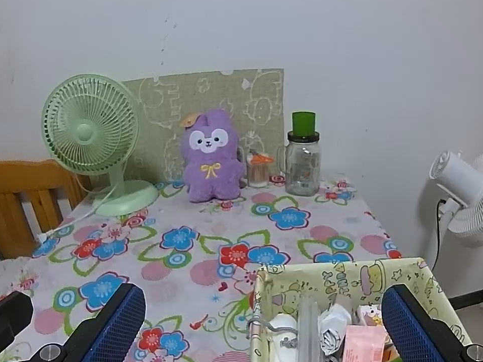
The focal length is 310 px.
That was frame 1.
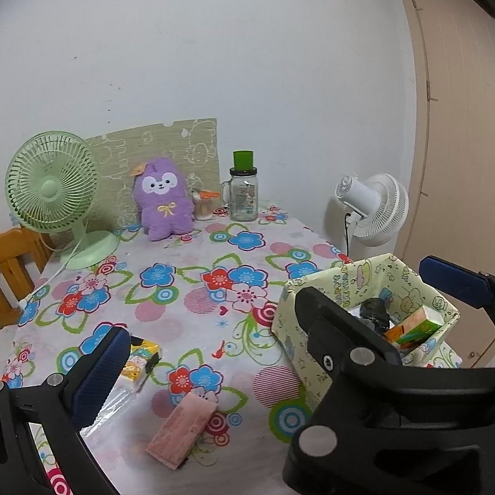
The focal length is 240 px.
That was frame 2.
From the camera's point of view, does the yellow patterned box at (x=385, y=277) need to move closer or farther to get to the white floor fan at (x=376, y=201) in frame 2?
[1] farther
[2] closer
1
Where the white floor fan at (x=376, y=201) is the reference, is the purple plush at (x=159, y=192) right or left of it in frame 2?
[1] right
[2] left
2
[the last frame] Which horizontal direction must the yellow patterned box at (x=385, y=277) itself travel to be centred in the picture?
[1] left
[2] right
1
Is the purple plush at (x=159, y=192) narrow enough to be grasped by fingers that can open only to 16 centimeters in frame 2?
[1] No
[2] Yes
2
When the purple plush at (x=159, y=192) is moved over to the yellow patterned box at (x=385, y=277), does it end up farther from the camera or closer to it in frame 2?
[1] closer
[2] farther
1
